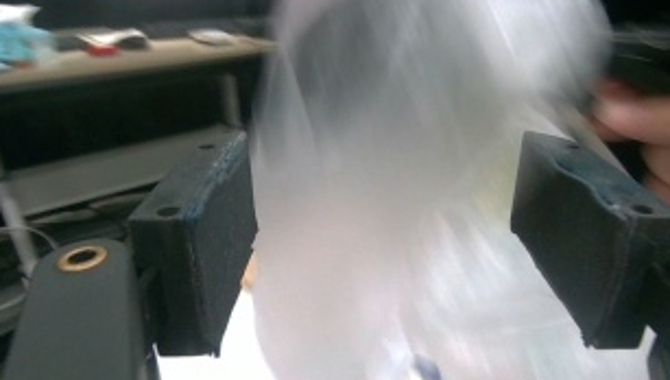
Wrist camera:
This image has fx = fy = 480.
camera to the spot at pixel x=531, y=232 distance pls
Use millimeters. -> 104mm.
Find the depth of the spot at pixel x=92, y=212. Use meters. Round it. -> 1.92m.
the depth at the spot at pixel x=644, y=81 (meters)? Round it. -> 0.22m.
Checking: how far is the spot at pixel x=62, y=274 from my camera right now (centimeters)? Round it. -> 7cm.
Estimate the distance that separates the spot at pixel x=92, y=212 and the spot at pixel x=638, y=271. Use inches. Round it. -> 83in.
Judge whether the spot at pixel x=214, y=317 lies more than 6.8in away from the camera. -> No.
